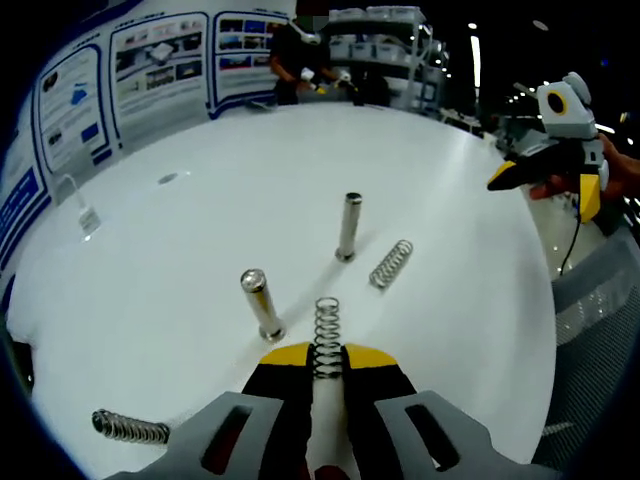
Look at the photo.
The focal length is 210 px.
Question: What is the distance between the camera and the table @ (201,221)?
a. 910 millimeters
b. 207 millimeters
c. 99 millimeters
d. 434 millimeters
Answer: b

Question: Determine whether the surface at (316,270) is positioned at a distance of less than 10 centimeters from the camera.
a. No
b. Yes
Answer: a

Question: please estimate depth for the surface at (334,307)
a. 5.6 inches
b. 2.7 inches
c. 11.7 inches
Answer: a

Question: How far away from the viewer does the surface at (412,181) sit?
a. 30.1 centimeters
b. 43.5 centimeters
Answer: a

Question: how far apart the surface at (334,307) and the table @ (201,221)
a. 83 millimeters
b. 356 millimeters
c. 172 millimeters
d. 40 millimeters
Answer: c

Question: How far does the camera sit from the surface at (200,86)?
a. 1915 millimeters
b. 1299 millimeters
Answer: b

